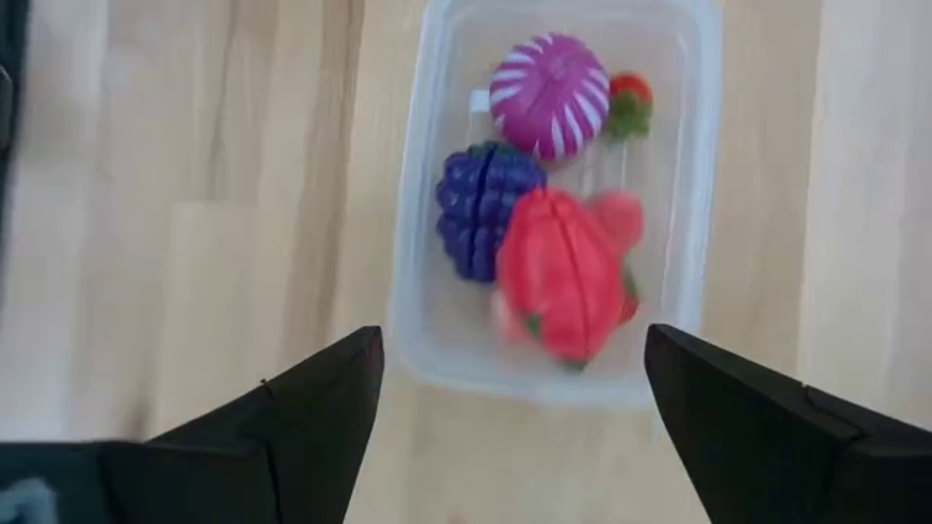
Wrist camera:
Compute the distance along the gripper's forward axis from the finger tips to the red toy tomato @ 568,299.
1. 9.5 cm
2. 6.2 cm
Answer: 2.
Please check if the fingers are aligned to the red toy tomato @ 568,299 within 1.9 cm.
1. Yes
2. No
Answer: 2.
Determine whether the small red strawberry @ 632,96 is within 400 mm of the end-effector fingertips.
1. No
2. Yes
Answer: 2.
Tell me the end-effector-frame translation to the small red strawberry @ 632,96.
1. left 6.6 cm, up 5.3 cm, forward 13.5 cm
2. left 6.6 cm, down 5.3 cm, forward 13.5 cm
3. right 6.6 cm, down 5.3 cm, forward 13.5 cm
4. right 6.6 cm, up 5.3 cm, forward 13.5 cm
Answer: 4.
